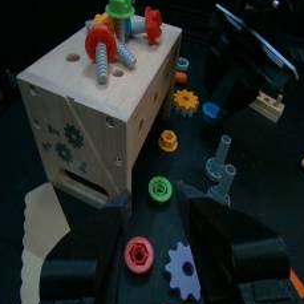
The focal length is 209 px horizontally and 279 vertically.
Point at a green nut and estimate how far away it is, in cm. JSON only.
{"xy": [158, 190], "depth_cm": 27.9}
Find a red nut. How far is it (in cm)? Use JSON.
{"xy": [138, 253], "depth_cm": 23.1}
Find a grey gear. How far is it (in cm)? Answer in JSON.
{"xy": [179, 270], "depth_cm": 21.9}
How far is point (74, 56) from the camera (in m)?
0.225
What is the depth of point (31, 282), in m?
0.205
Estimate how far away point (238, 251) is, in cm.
6.4
